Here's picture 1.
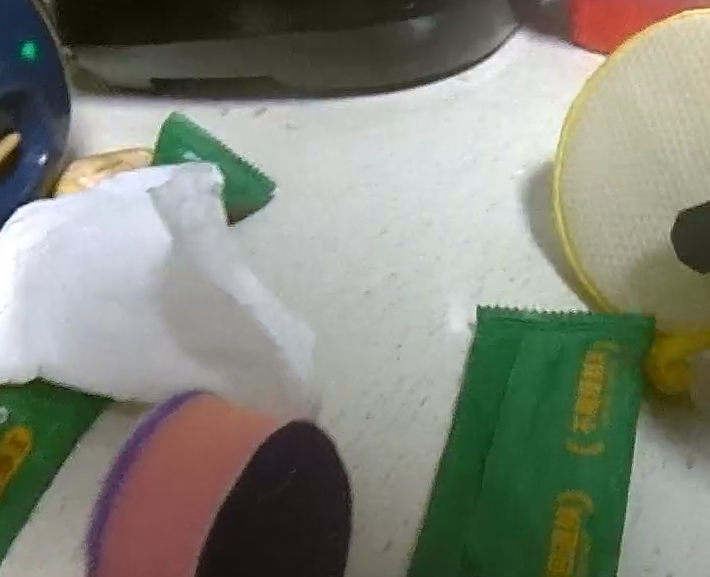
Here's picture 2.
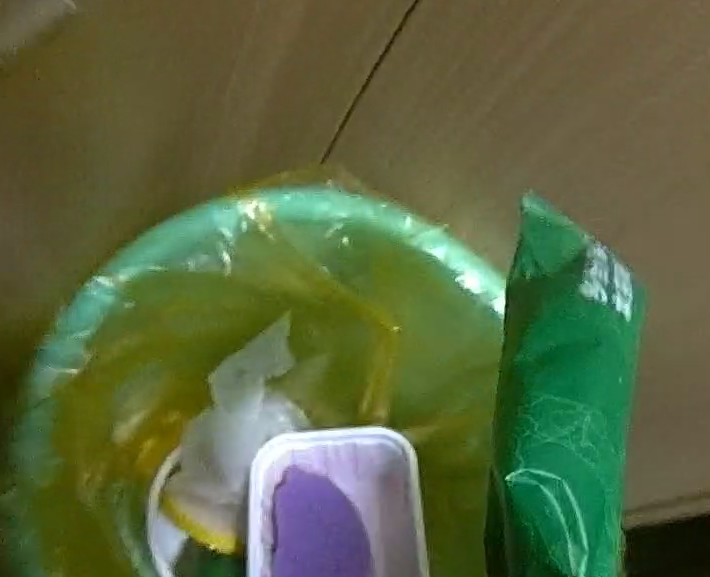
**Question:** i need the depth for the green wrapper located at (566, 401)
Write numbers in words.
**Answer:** fifteen centimetres

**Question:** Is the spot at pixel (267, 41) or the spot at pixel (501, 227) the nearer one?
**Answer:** the spot at pixel (267, 41)

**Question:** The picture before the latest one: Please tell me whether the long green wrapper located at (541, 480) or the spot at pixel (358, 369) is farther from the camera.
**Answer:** the spot at pixel (358, 369)

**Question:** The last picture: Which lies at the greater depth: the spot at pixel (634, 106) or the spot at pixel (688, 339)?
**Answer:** the spot at pixel (688, 339)

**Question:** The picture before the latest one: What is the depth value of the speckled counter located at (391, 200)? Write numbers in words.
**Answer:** twenty-nine centimetres

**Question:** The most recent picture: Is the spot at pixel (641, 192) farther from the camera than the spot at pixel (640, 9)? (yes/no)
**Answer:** yes

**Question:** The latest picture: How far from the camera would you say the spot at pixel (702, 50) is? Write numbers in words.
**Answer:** twenty-three centimetres

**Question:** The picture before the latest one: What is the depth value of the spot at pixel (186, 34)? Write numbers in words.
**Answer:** thirty-five centimetres

